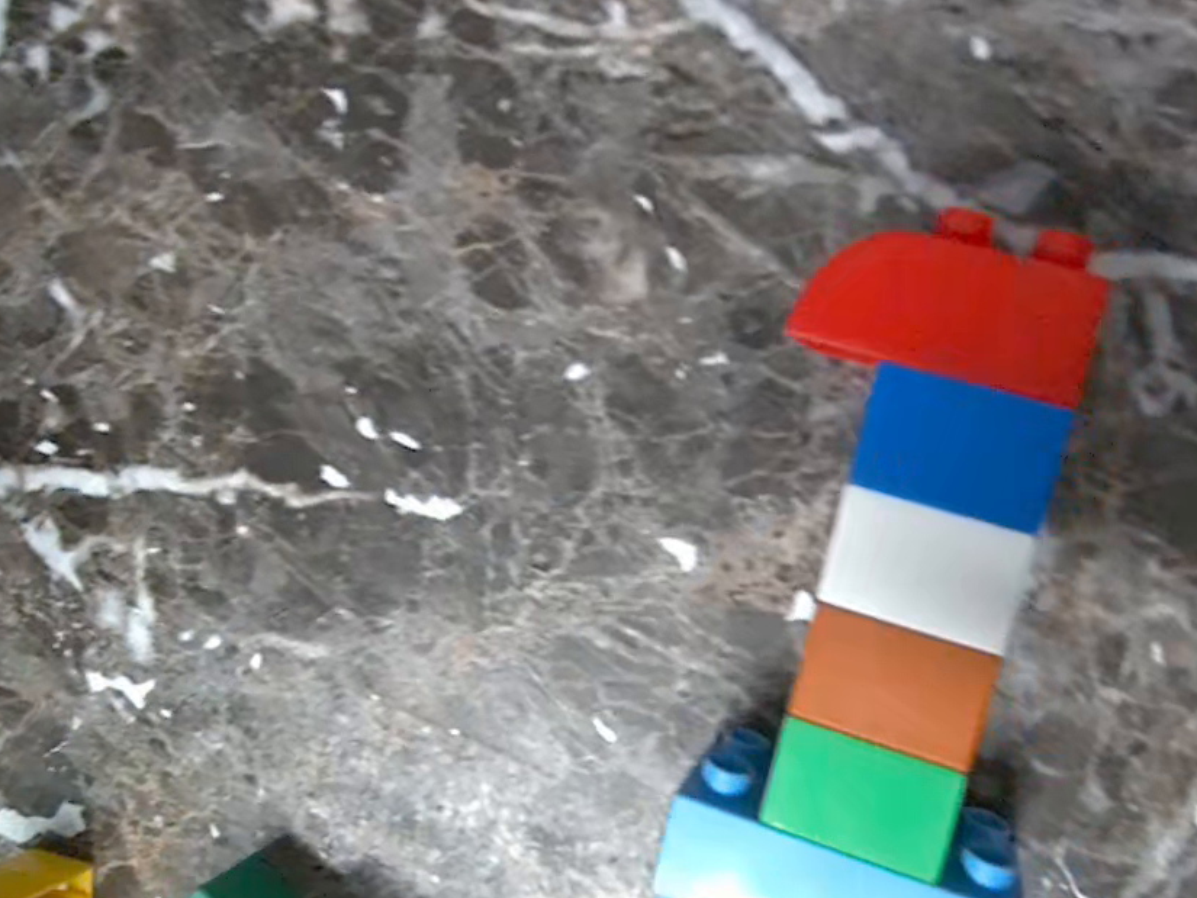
1. The length of the blue lego brick at pixel (x=962, y=446) is what (cm)? Just the number.
3.1
2. Find the distance between the blue lego brick at pixel (x=962, y=446) and the camera. Measure in cm. Just the number.
15.7
